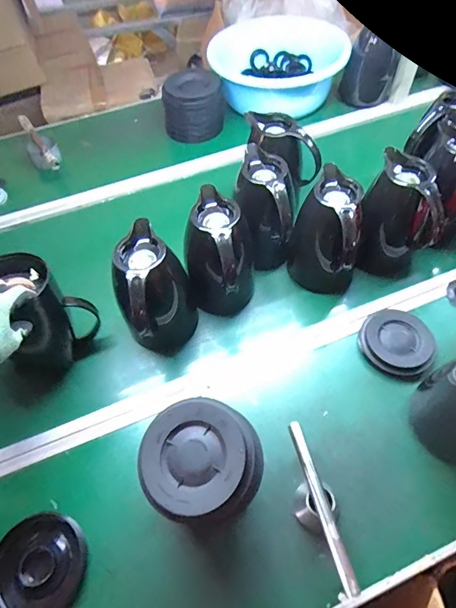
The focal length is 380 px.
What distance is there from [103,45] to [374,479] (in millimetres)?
2535

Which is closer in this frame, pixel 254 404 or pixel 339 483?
pixel 339 483

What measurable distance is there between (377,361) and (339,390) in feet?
0.266

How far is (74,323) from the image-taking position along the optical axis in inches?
25.13

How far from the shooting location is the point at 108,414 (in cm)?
62.6

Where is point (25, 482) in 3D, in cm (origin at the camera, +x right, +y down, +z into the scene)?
(-30.6, 26.9, 57.7)

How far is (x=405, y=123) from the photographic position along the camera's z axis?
101.8cm

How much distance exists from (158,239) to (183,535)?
1.391 feet

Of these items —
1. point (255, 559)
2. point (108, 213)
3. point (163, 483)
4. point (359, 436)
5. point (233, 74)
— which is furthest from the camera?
point (233, 74)

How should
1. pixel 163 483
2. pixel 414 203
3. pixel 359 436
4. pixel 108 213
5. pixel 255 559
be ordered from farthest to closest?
pixel 108 213 > pixel 414 203 > pixel 359 436 > pixel 255 559 > pixel 163 483

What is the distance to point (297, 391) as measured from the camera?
642 mm

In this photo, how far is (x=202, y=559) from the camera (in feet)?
1.741

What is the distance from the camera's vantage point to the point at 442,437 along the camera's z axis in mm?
573

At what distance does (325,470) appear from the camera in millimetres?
559

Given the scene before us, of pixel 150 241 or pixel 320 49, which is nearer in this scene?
pixel 150 241

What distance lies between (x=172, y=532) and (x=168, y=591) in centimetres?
6.9

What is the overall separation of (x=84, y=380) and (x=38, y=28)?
1.214 meters

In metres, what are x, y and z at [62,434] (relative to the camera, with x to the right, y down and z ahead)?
(-0.264, 0.208, 0.612)

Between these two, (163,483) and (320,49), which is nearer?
(163,483)

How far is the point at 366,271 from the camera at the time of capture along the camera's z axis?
29.19 inches

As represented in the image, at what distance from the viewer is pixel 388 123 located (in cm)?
101.6

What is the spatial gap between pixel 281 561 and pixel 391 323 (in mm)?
412

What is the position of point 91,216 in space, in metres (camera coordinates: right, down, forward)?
(-0.327, -0.208, 0.915)
